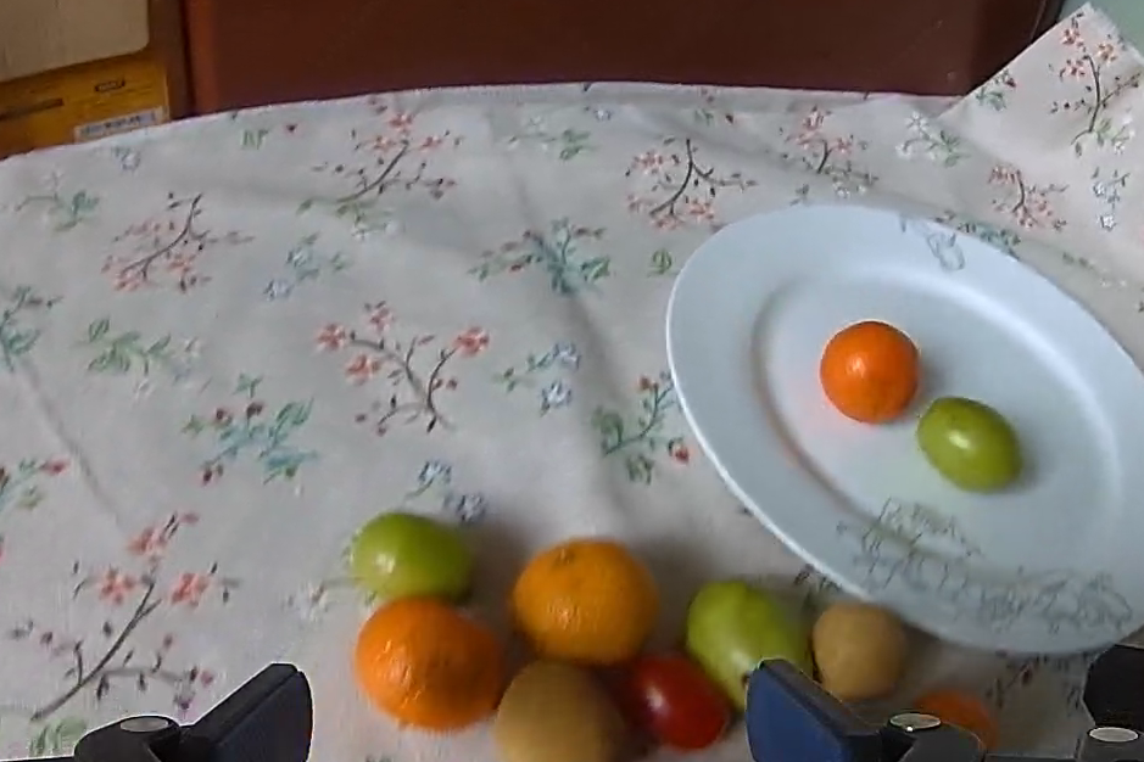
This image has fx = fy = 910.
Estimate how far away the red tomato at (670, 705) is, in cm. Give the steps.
Real span ≈ 2.0 cm
Edge pixels: (644, 732), (704, 672)
Span in pixels = √((704 − 644)² + (732 − 672)²) = 85 px
Depth = focal length × real span ÷ span in pixels = 910 × 2.0 ÷ 85 = 21.4 cm
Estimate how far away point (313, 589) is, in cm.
22.6
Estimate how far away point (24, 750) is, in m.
0.184
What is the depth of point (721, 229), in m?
0.350
